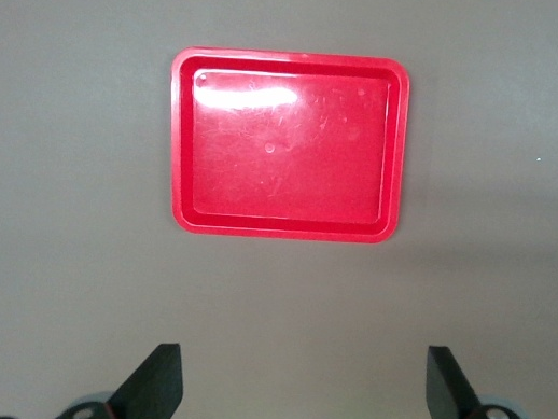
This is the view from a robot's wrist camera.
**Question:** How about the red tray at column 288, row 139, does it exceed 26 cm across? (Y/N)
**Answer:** Y

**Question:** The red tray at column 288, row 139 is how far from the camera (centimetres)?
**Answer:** 62.1 cm

